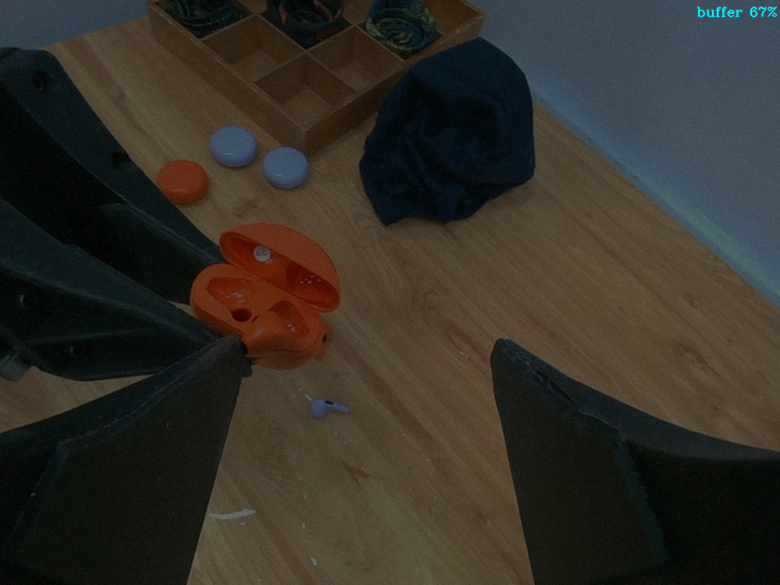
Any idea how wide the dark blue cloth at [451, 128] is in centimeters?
about 19.6 cm

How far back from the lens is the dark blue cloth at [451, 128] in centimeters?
about 48.5 cm

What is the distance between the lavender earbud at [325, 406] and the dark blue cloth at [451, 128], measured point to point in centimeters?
about 30.1 cm

